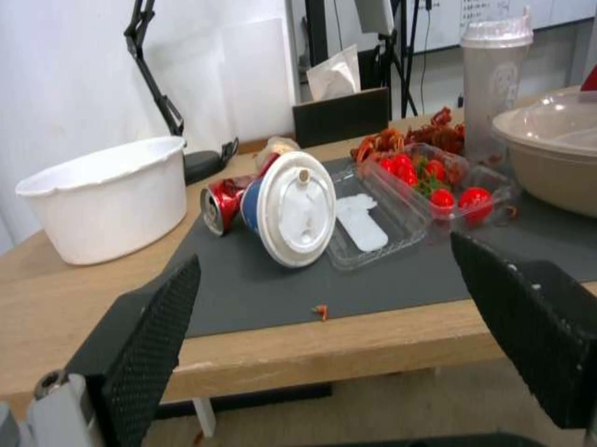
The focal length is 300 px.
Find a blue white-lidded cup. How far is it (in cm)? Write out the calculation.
Position in the image: (289, 203)
Edge pixels: (262, 241), (330, 178)
Apparent size = √((330 − 262)² + (241 − 178)²) = 93 px
Actual size ≈ 8.9 cm
Depth = focal length × actual size ÷ apparent size = 300 × 8.9 ÷ 93 = 28.7 cm
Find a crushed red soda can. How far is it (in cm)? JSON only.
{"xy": [221, 199], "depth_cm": 39.9}
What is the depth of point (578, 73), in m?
2.58
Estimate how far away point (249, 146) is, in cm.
79.9
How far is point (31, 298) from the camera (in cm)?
37.7
